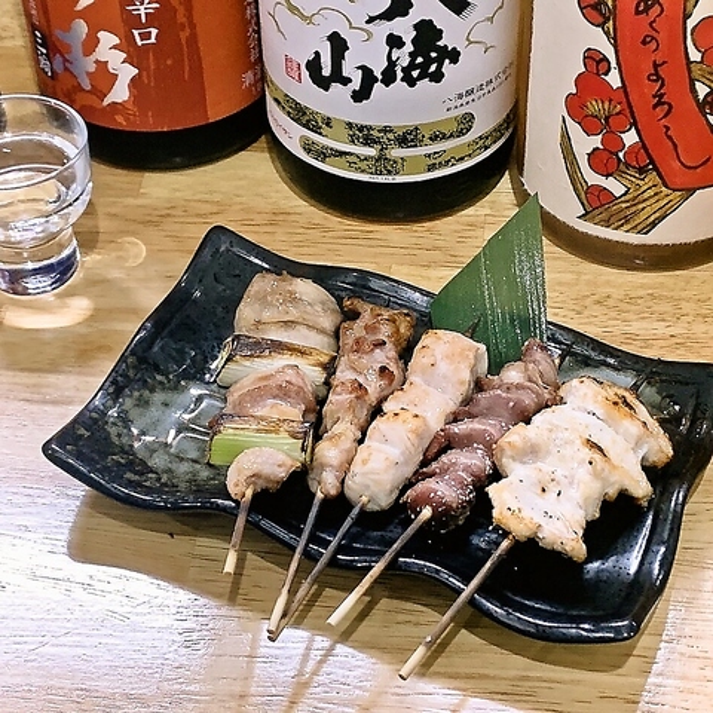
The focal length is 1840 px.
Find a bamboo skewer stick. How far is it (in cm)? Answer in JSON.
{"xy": [455, 608], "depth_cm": 63.3}
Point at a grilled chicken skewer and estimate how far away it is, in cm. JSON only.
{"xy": [348, 413], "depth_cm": 69.5}
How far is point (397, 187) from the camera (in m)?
0.812
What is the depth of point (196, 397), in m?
0.737
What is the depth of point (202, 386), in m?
0.741
